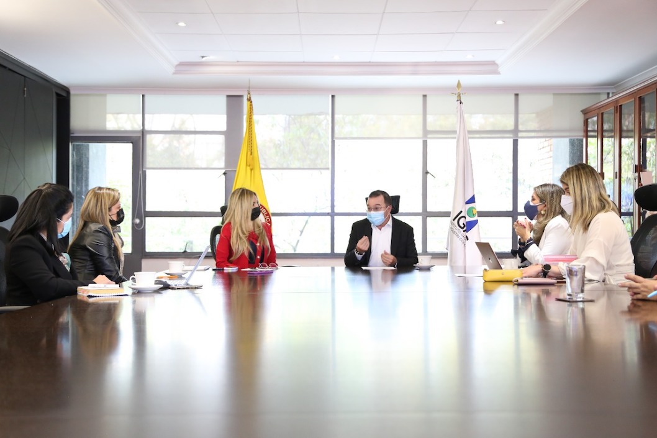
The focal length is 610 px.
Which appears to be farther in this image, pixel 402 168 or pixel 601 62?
pixel 402 168

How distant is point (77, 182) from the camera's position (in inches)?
306

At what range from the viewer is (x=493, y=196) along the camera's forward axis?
25.8ft

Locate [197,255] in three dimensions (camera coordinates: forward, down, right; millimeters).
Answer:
(7711, 452, -1647)

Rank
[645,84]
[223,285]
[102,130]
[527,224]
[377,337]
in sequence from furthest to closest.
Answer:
[102,130] → [645,84] → [527,224] → [223,285] → [377,337]

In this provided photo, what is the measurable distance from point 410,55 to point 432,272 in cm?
355

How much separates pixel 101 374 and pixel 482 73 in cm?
654

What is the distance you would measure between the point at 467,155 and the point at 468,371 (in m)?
5.67

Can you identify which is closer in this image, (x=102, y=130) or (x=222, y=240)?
(x=222, y=240)

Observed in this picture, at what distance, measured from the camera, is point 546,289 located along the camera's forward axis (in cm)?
269

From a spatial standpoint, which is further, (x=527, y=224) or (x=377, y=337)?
(x=527, y=224)

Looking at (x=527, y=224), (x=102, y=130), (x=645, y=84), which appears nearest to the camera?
(x=527, y=224)

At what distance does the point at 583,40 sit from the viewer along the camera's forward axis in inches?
223

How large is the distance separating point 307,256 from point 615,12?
4419 mm

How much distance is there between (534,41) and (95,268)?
4423 millimetres

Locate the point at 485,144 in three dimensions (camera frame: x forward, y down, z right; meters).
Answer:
(7.86, -0.95, 2.01)

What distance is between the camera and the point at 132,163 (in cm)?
774

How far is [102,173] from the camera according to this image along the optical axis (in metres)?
7.81

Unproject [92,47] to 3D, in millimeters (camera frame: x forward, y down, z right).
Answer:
(5883, -1640, -2255)

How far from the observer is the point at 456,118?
755 cm

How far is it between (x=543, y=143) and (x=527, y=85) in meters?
0.79

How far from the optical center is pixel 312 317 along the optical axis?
1.91m

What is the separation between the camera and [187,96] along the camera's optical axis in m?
7.75
